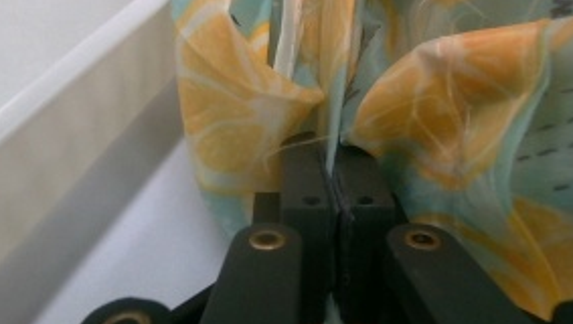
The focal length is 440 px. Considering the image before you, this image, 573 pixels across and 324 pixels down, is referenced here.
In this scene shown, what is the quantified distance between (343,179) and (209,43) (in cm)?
3.4

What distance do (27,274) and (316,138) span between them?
6.6cm

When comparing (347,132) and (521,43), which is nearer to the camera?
(521,43)

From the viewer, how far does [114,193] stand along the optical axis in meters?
0.104

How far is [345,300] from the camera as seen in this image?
7.9cm

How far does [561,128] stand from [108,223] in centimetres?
9.2

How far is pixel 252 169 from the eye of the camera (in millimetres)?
89

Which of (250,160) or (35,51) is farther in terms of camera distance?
(35,51)

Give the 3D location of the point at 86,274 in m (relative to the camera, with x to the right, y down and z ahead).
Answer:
(-0.043, 0.024, 0.095)

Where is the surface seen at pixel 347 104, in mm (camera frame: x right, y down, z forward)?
(12, -12, 90)

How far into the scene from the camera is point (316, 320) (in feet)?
0.266

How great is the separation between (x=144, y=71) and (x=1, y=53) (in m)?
0.051

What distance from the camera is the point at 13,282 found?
0.291 feet

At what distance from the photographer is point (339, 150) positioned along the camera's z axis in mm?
89

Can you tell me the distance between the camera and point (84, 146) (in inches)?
3.61

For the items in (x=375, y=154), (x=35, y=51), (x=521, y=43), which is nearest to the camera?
(x=521, y=43)

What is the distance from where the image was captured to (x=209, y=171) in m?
0.087

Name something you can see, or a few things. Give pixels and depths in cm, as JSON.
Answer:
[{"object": "bag cloth", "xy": [254, 112], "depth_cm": 8.2}]
